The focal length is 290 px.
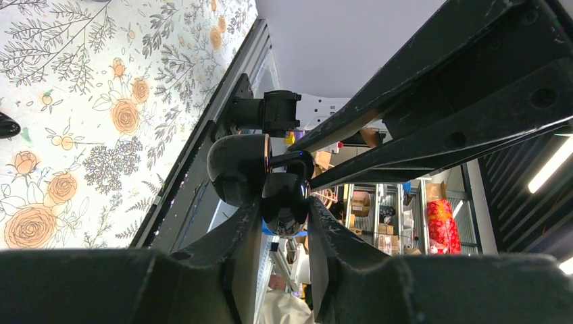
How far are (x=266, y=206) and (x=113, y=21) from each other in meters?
0.318

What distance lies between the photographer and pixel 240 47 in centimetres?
65.2

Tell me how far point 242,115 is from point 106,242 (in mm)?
332

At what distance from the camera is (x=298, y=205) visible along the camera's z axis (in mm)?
126

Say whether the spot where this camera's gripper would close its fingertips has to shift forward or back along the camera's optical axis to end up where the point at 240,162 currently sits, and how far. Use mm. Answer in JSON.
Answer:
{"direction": "back", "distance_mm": 19}

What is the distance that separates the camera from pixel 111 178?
1.072 ft

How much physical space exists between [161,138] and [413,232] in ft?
13.494

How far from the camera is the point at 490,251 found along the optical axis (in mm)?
3816

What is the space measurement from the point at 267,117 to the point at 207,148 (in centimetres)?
12.3

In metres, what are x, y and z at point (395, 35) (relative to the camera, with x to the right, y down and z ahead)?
(0.272, -0.328, 0.729)

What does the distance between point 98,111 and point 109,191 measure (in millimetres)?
89

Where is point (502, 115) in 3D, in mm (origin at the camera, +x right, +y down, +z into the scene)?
(88, -20, 117)

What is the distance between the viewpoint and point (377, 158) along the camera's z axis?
14.5cm

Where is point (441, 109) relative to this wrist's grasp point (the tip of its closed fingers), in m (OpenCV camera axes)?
(0.086, -0.049, 0.008)

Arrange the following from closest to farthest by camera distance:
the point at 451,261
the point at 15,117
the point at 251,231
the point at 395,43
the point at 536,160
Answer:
1. the point at 451,261
2. the point at 251,231
3. the point at 15,117
4. the point at 395,43
5. the point at 536,160

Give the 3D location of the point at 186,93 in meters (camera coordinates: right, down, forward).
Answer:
(-0.158, -0.112, 0.453)

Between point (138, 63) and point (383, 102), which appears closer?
point (383, 102)

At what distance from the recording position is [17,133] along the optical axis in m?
0.227

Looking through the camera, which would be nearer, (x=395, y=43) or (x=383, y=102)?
(x=383, y=102)

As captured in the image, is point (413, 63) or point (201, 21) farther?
point (201, 21)

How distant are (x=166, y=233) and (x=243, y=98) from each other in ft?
0.984

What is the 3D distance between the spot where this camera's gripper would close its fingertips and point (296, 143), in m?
0.034

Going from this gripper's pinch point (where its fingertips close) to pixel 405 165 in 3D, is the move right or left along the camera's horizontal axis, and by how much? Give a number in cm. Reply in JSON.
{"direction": "right", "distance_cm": 6.3}

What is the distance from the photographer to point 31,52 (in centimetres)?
24.2

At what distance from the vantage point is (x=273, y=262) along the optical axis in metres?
0.958

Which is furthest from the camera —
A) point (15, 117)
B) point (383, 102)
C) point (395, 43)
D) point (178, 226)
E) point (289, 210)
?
point (395, 43)

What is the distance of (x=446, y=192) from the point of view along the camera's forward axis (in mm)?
4231
